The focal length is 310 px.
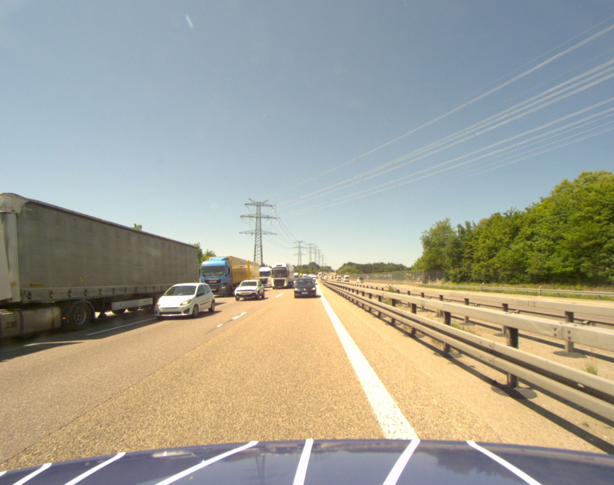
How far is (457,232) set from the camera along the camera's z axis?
66348mm

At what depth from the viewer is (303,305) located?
18477 millimetres

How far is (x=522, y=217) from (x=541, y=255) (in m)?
9.07

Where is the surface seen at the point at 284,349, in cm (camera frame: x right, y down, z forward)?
(-54, 256, 721)

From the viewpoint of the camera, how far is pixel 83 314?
1052 cm

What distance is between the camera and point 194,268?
2084 centimetres

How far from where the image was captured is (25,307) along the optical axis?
8.44 m

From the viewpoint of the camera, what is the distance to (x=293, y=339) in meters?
8.33

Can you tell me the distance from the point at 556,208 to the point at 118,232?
48385 millimetres

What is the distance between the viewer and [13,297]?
320 inches

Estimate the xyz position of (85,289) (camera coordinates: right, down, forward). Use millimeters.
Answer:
(-7538, 1657, 10650)

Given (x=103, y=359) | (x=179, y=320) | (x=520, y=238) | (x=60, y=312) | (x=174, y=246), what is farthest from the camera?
(x=520, y=238)

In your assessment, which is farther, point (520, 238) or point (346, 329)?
point (520, 238)

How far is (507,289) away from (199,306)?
38971 millimetres

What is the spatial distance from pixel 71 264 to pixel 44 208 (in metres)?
1.84

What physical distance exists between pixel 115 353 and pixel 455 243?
58769 mm

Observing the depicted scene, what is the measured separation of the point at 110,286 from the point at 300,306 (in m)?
9.50

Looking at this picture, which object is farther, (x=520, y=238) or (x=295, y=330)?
(x=520, y=238)

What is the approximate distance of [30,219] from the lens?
351 inches

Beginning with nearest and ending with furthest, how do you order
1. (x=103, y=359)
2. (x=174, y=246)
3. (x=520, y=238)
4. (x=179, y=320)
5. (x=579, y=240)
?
(x=103, y=359), (x=179, y=320), (x=174, y=246), (x=579, y=240), (x=520, y=238)

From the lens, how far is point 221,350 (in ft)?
23.7

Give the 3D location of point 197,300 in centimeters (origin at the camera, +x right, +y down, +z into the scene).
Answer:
(-469, 255, 1325)

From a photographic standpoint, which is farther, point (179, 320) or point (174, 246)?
point (174, 246)
